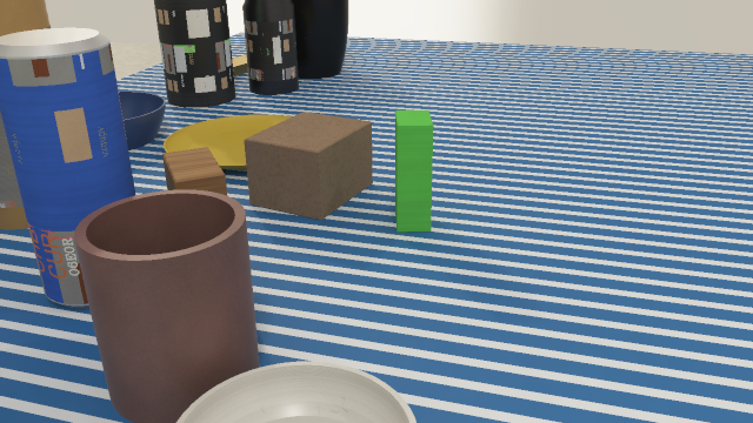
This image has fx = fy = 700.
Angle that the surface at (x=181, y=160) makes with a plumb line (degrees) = 90°
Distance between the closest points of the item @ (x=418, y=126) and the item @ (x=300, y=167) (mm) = 37 mm
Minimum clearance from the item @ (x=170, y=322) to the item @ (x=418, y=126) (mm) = 138 mm
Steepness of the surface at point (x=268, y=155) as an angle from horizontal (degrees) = 90°
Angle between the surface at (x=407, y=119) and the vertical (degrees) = 89°
